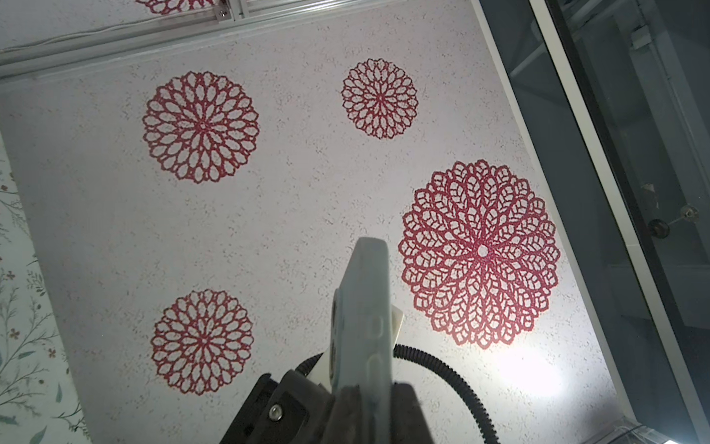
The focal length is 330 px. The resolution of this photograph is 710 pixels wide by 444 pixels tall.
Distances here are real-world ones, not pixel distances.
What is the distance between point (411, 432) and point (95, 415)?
0.732 metres

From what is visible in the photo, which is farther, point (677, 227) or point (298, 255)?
point (677, 227)

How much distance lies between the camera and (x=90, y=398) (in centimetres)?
59.9

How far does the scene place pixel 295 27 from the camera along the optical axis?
27.85 inches

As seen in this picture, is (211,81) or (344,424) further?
(211,81)

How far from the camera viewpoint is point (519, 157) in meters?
0.755

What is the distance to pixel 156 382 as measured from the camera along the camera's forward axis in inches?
24.27

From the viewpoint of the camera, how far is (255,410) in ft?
0.689

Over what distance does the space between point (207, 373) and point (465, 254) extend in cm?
54.2

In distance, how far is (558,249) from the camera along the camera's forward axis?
0.748 metres

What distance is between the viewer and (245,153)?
2.209 feet

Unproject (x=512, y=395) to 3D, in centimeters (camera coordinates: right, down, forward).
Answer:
(33.5, 34.4, 70.0)

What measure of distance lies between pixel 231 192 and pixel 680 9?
8.171 ft

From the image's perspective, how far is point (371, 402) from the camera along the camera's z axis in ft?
0.271

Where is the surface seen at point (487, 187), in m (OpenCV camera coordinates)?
(0.300, -0.075, 0.736)

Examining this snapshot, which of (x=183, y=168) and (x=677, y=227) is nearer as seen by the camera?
(x=183, y=168)

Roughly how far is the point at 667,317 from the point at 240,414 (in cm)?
235.7

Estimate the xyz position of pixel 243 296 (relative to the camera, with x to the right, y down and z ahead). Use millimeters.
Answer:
(-208, 129, 649)

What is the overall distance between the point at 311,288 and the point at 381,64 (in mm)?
472

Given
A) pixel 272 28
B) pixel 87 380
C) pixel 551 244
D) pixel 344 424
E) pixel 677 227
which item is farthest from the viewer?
pixel 677 227

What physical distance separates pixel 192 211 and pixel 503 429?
0.748 m

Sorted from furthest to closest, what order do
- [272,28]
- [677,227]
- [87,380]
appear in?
1. [677,227]
2. [272,28]
3. [87,380]

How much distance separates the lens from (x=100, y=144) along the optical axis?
64.0cm
